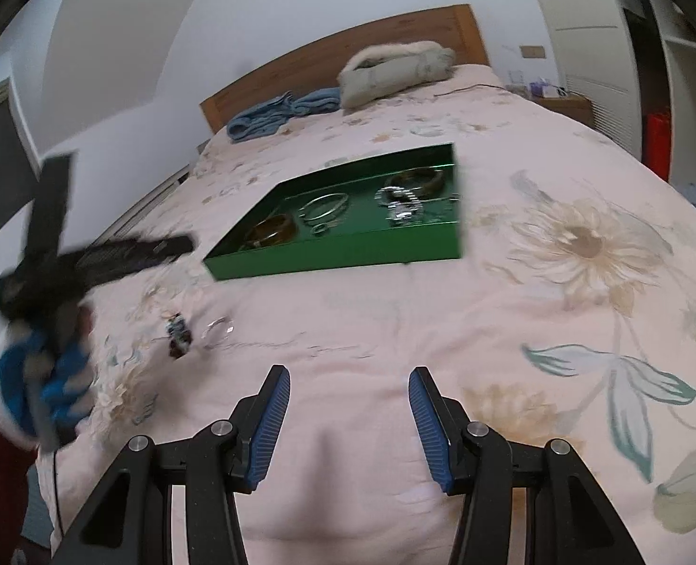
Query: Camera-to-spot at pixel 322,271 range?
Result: 277 millimetres.
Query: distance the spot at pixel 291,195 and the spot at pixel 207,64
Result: 1912 millimetres.
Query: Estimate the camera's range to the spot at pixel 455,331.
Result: 173 millimetres.
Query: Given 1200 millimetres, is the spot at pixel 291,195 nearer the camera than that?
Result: Yes.
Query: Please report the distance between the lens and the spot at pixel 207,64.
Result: 1453 millimetres.
